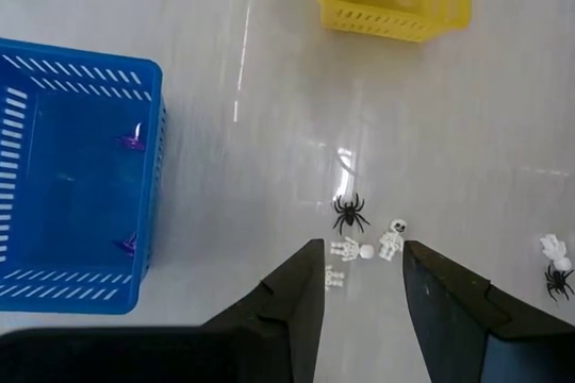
**Question:** Tell me whether the jaws would still fall short of the blue basket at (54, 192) once pushed 7cm along their axis.
**Answer:** yes

**Question:** How much approach distance remains between the fingertips and the black spider?
**Answer:** approximately 16.3cm

**Question:** Sideways distance, fingertips to the blue basket?
**Answer:** left 21.1cm

